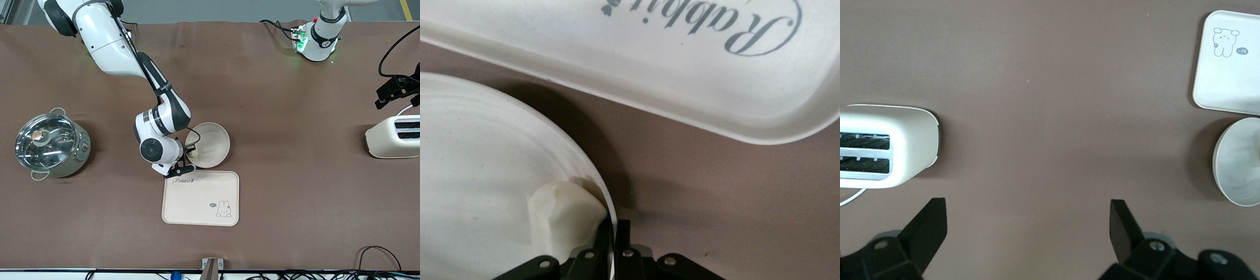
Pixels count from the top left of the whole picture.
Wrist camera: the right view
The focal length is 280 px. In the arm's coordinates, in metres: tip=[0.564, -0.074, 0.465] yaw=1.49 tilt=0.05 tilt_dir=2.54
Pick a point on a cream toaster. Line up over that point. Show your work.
Cream toaster: at (867, 150)
Going straight down, the gripper lands at: (1035, 130)
Error right in the picture ≈ -0.290 m
Error up in the picture ≈ -0.013 m
Picture right, in the arm's axes = (cos(yaw), sin(yaw)) = (cos(1.49), sin(1.49)) = (0.081, 0.997)
Picture up, in the arm's axes = (-sin(yaw), cos(yaw)) = (-0.997, 0.081)
Move = error right × picture right + error up × picture up = -0.290 × (0.081, 0.997) + (-0.013) × (-0.997, 0.081) = (-0.011, -0.290) m
Target = tip + move = (0.564, -0.074) + (-0.011, -0.290) = (0.553, -0.364) m
Distance to move = √((-0.011)² + (-0.290)²) = 0.290 m
Lined up before moving (within 0.02 m)? 0.290 ≥ 0.02, so no
